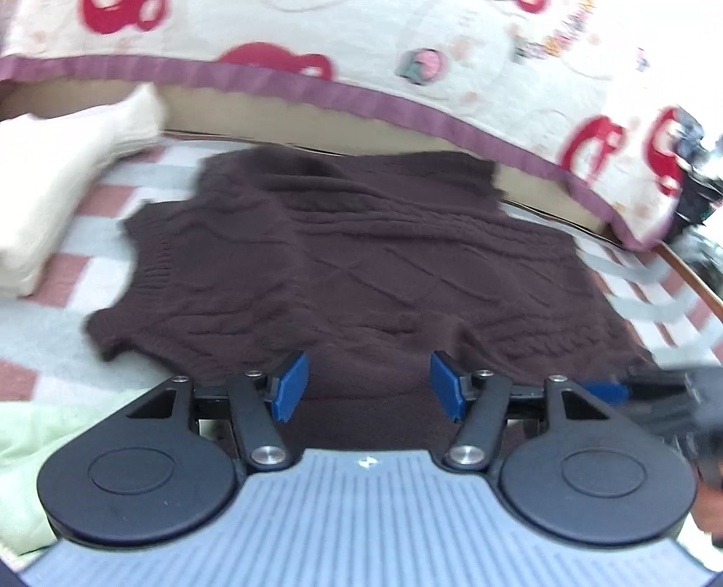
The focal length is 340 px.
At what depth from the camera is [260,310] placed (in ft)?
0.82

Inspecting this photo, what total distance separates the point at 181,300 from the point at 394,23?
48.0 centimetres

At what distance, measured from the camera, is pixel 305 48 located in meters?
0.40

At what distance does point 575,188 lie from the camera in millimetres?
657

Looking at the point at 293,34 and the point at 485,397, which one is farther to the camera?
the point at 293,34

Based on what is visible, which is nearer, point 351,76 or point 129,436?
point 129,436

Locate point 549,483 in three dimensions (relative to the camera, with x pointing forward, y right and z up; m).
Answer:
(0.053, 0.038, -0.040)

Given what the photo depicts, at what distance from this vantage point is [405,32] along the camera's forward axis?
0.41 m

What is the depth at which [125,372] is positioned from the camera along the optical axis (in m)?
0.20

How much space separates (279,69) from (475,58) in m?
0.32

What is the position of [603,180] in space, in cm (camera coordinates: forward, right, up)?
(65.2, 58.8, 26.8)

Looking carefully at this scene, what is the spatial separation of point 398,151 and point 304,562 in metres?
0.59

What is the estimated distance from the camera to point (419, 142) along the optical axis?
0.55 m

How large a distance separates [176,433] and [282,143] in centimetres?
52.1

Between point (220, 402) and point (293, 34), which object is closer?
point (220, 402)

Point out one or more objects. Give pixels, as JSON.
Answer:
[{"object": "checked bed", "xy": [68, 271]}]

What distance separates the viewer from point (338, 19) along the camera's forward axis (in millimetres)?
379

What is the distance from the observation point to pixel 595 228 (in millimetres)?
768
